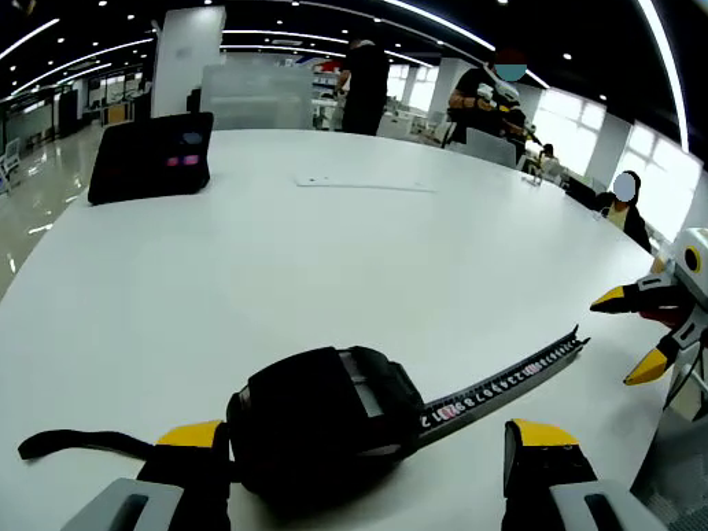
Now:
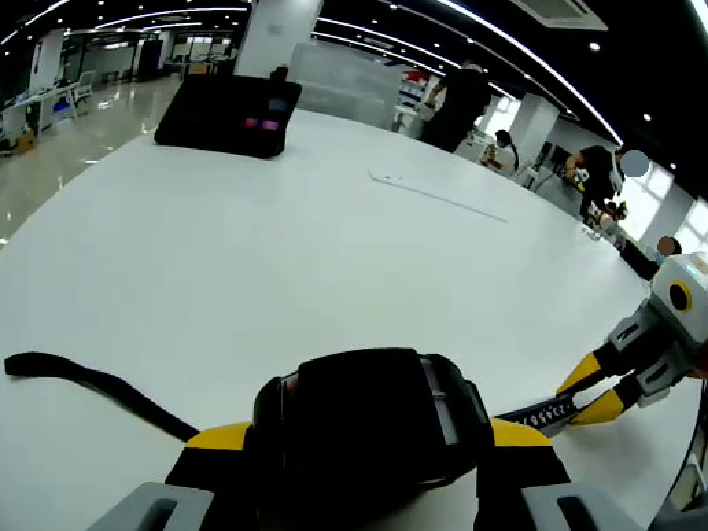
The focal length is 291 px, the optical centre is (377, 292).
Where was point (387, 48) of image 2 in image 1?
[297, 45]
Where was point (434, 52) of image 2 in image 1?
[344, 39]
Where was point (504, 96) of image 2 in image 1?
[421, 66]
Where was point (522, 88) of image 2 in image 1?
[437, 55]
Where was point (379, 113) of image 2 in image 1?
[299, 111]
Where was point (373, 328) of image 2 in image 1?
[323, 330]
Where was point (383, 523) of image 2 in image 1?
[372, 502]
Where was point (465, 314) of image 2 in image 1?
[409, 294]
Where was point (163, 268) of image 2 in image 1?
[127, 326]
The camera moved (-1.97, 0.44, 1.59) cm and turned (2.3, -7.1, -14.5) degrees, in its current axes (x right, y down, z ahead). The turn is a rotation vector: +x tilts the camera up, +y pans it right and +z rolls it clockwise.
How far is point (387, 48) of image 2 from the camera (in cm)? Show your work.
In image 1: (297, 45)
Lens distortion: too large to triangulate
Depth by eye ≈ 459.0 cm
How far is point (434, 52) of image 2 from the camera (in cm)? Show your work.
In image 1: (344, 39)
Lens distortion: too large to triangulate
Depth by eye ≈ 433.3 cm
